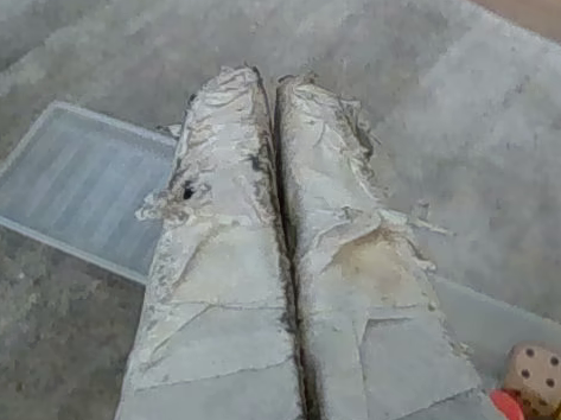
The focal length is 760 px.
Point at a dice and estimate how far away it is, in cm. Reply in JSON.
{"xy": [535, 380], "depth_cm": 67.0}
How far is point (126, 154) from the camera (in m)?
0.93
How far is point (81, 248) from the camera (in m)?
0.85
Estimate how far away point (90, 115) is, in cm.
96.5
